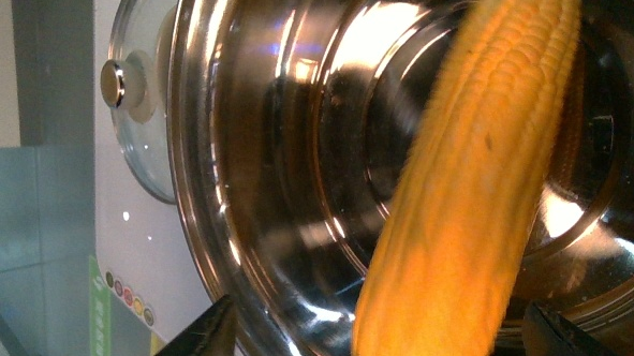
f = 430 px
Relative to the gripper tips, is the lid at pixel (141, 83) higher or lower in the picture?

higher

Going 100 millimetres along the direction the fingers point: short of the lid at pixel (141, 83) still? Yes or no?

yes

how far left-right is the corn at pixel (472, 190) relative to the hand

3.5 centimetres to the right

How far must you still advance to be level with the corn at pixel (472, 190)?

about 5.3 centimetres

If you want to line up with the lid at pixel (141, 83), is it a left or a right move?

left

